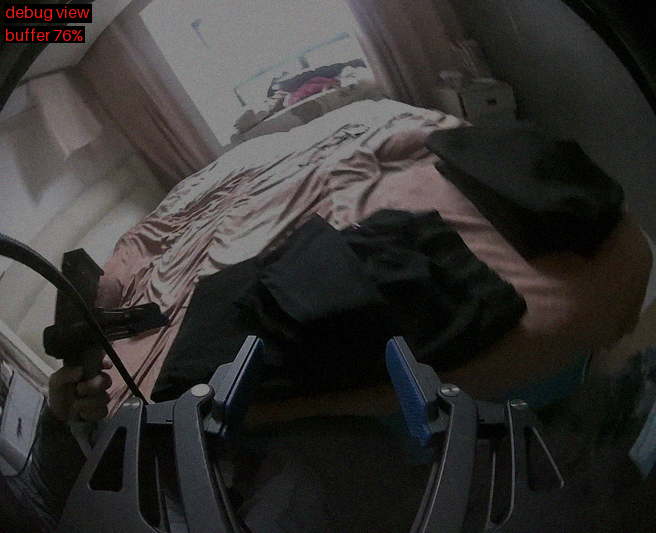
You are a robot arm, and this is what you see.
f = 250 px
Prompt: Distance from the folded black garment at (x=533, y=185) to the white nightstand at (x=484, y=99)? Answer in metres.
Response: 1.505

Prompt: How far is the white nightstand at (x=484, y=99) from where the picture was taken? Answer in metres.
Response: 1.116

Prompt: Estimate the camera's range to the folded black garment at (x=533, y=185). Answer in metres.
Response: 0.242

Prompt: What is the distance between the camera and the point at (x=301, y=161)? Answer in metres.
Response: 0.819

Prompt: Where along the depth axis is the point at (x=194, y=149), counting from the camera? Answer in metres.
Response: 1.372

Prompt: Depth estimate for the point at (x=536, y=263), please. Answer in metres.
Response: 0.251

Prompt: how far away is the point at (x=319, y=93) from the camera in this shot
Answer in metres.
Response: 1.366

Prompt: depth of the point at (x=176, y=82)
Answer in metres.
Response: 1.132

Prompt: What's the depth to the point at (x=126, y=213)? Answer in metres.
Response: 1.318

